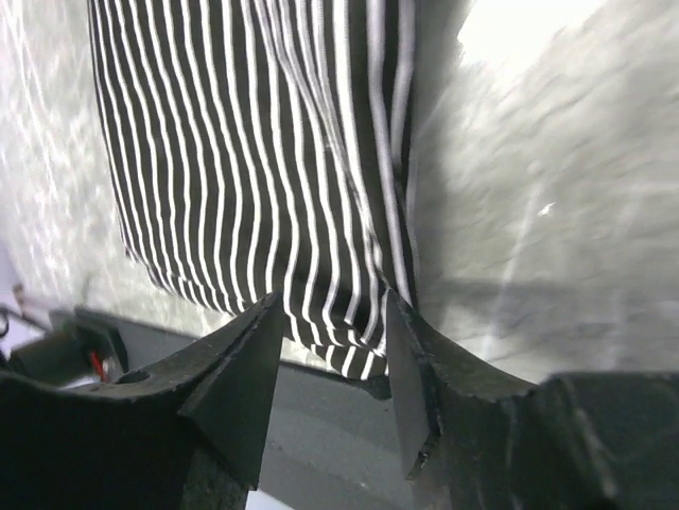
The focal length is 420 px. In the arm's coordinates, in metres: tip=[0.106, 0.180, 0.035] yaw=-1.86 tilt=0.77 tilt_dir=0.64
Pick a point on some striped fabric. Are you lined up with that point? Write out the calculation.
Striped fabric: at (256, 116)
Going straight down, the gripper lands at: (376, 276)
Error right in the picture: about -0.063 m
Error up in the picture: about 0.057 m
Picture right, in the arm's axes = (cos(yaw), sin(yaw)) = (cos(-1.86), sin(-1.86)) = (-0.285, -0.958)
Picture up, in the arm's axes = (-sin(yaw), cos(yaw)) = (0.958, -0.285)
Move = error right * picture right + error up * picture up = -0.063 * (-0.285, -0.958) + 0.057 * (0.958, -0.285) = (0.073, 0.044) m
Goal = tip + move = (0.106, 0.180) + (0.073, 0.044) = (0.179, 0.224) m
Distance to move = sqrt(0.073^2 + 0.044^2) = 0.085 m
Lined up (within 0.02 m)? 0.085 >= 0.02, so no
